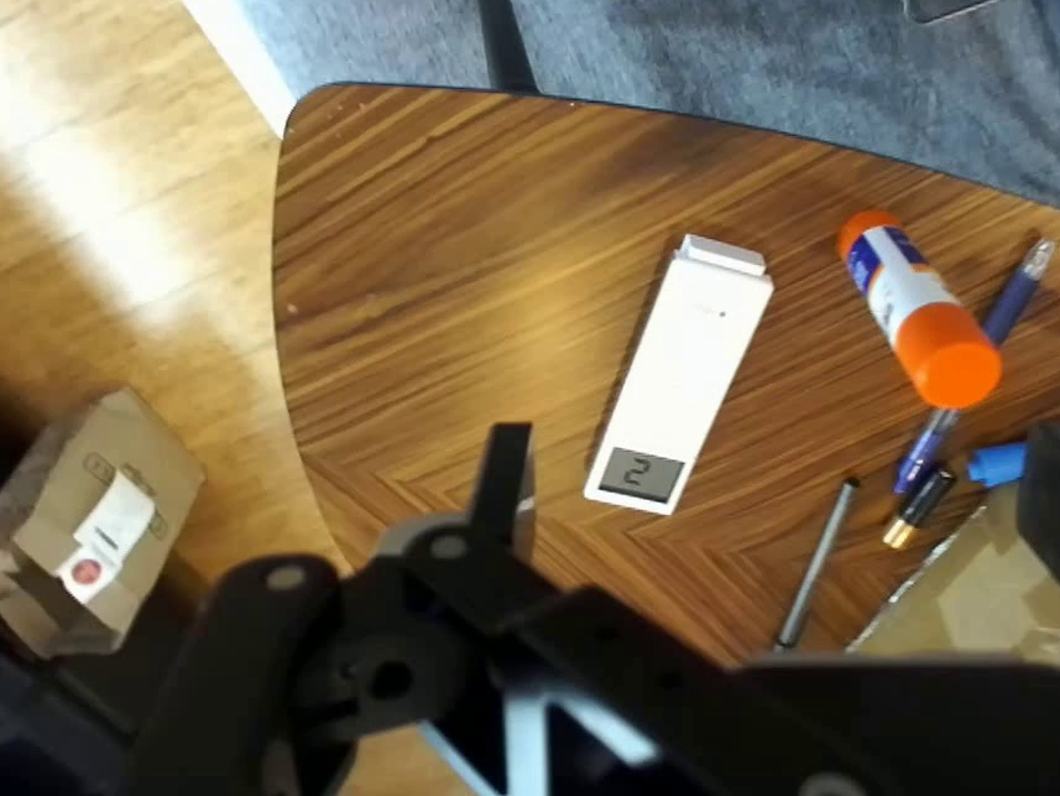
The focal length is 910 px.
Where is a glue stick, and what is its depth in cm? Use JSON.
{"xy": [946, 354], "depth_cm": 28.2}
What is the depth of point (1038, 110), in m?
0.837
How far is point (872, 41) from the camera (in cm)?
80.8
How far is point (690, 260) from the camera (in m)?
0.365
